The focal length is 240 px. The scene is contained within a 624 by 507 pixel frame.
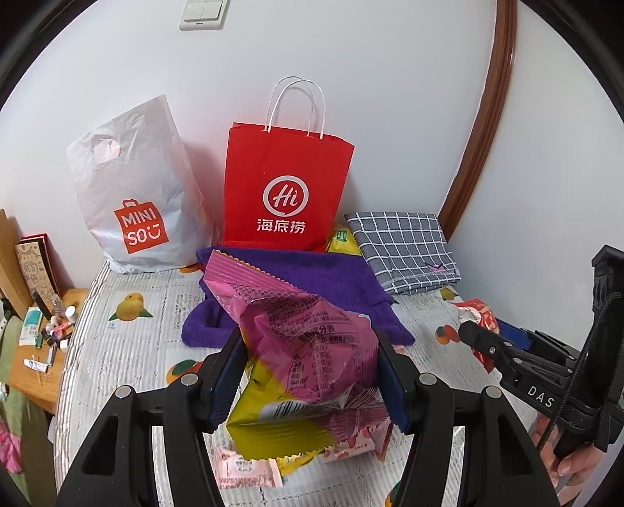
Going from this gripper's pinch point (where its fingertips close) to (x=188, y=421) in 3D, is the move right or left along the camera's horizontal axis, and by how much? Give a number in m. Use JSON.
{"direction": "left", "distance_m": 0.033}

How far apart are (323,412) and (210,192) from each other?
0.51m

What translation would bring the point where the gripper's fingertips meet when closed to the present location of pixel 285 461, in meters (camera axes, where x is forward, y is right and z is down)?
(0.086, -0.026, 0.189)

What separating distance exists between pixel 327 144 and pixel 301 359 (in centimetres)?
39.4

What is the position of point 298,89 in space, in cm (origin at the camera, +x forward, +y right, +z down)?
(38.4, -1.9, -36.7)

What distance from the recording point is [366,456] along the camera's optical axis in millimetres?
239

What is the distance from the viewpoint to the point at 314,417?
0.260 feet

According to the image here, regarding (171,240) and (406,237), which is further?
(406,237)

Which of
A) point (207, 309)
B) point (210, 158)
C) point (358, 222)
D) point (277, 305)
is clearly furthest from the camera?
point (358, 222)

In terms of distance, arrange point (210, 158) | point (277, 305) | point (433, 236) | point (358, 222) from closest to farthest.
point (277, 305), point (210, 158), point (358, 222), point (433, 236)

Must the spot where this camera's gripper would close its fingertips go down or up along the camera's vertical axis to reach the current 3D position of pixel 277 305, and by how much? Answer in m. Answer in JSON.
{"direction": "up", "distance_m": 0.021}

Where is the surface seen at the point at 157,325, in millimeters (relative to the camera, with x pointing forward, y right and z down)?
(327, -243, 88)

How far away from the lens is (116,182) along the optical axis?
262mm

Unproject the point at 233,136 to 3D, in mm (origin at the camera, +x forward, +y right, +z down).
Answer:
(330, -120, -216)

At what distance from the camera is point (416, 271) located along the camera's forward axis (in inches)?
22.01

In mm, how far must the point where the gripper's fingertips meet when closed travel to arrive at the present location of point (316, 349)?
47

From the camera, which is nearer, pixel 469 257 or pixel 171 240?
pixel 171 240

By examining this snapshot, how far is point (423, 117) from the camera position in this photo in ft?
1.58

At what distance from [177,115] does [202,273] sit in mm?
328

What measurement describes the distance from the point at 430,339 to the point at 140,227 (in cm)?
59.3

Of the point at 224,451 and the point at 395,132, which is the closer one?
the point at 224,451

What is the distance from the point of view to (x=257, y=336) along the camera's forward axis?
91 millimetres

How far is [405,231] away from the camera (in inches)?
24.58

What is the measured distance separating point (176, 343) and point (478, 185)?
89.4 cm

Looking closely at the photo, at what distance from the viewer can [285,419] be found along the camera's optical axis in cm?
7.4

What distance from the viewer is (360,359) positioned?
8.7cm

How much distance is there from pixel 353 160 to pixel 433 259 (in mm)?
353
